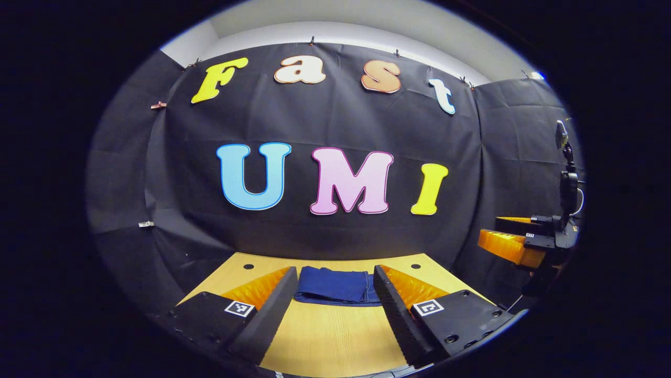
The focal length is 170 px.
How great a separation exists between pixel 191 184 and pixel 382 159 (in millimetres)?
1041

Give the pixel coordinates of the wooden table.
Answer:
(335, 336)

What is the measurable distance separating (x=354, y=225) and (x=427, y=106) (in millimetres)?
892

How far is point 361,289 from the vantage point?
56.0cm

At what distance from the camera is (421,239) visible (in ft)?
2.835

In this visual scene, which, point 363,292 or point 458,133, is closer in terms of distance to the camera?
point 363,292

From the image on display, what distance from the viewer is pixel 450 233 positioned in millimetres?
895

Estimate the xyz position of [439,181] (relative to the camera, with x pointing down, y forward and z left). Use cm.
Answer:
(-6.8, 83.4, -60.0)

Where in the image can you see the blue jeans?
(334, 285)

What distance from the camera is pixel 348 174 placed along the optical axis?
749 mm

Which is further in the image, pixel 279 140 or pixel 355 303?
pixel 279 140

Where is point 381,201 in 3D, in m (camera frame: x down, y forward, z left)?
(0.052, 0.789, -0.225)

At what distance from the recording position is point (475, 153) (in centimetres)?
85.6

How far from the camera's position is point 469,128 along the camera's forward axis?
826 millimetres

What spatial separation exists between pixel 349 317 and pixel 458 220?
0.948 meters

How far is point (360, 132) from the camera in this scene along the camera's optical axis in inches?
28.86

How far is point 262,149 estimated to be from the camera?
2.250ft

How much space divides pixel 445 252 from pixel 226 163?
1453 mm
